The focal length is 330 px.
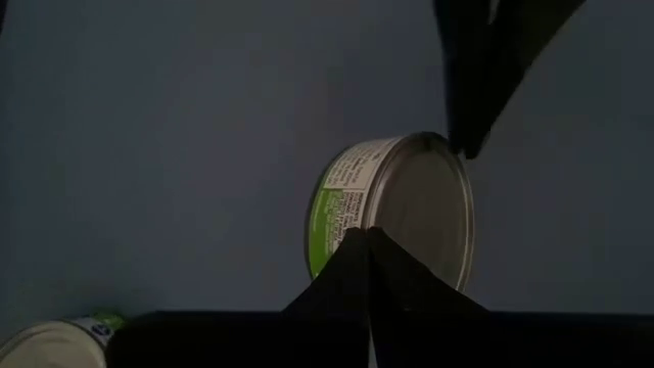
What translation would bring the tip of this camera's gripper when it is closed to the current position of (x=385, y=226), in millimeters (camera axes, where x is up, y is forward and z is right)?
(4, 7, 9)

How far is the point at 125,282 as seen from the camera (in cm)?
21.1

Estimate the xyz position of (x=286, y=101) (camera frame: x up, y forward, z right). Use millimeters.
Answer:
(54, 216, -28)

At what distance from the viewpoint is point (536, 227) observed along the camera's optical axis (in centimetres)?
18.1

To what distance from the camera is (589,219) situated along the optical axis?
6.98 inches

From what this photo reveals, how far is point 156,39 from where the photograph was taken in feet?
0.79

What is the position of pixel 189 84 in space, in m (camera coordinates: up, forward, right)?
(0.070, 0.229, -0.097)

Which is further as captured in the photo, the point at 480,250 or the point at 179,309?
the point at 179,309

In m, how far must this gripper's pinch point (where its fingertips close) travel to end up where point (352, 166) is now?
0.03

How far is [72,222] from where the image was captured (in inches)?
8.84

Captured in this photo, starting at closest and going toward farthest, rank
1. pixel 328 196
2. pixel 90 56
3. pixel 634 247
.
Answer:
pixel 328 196, pixel 634 247, pixel 90 56

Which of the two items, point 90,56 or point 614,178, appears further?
point 90,56

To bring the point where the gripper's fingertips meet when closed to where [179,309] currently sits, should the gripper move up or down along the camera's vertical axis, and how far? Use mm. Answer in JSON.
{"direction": "down", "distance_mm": 59}

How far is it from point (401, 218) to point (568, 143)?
5.14 inches

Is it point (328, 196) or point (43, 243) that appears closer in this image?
point (328, 196)

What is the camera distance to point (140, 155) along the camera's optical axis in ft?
0.74

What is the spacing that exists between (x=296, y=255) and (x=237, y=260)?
0.04 meters

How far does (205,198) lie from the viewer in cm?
21.3

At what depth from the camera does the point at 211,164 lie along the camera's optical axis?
217 millimetres

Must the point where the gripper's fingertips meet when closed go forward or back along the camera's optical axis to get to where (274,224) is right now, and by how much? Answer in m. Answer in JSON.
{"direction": "forward", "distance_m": 0.094}

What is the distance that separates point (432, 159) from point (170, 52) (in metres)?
0.20

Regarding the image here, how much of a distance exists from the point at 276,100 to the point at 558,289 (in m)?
0.20

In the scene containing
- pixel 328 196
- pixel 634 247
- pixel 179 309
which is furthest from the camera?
pixel 179 309

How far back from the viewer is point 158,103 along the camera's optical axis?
0.23 meters

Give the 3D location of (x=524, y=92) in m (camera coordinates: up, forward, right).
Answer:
(0.055, 0.194, 0.114)

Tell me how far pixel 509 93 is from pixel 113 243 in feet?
0.79

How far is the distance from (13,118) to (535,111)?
0.36 meters
